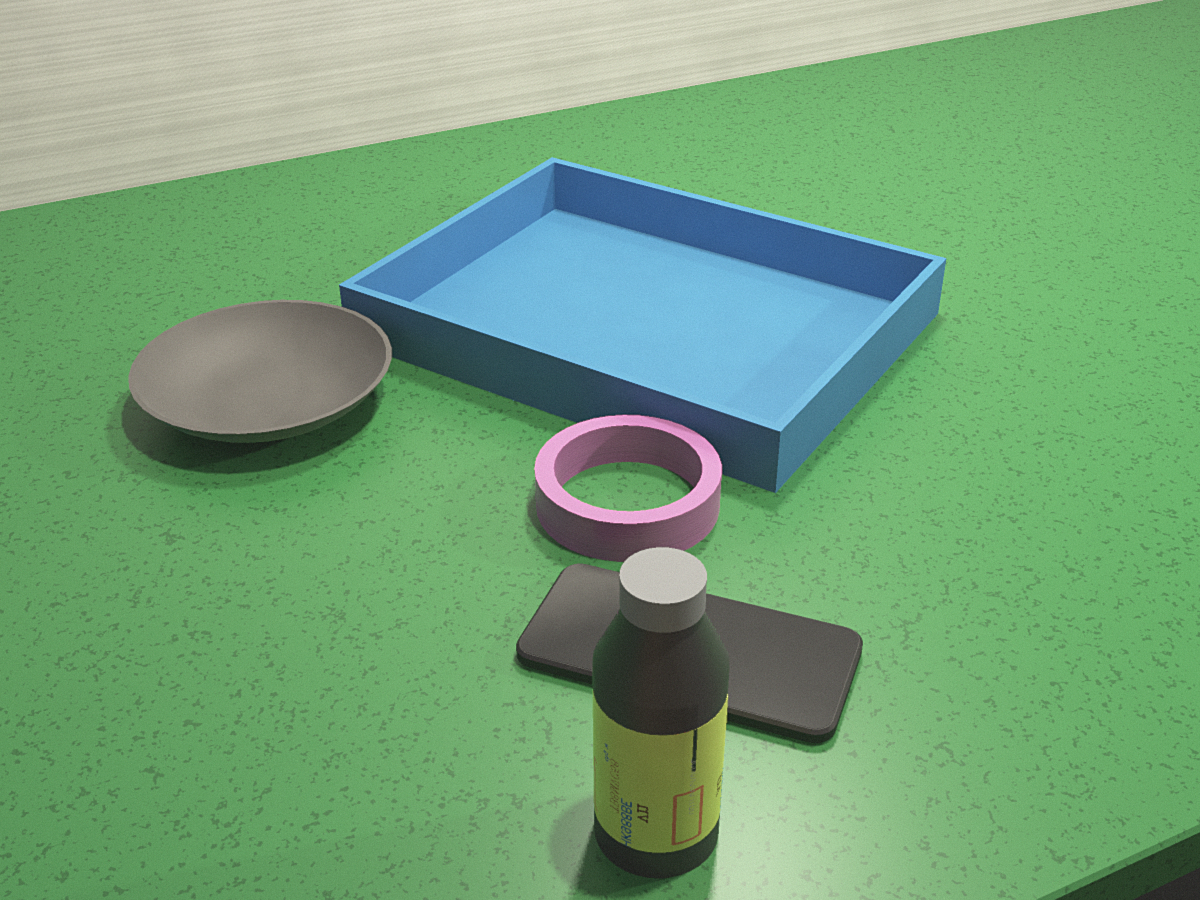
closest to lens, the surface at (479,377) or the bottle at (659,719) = bottle at (659,719)
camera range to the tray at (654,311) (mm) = 894
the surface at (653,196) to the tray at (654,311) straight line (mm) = 113
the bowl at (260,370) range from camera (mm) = 835
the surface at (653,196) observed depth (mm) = 967
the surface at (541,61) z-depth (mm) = 1157
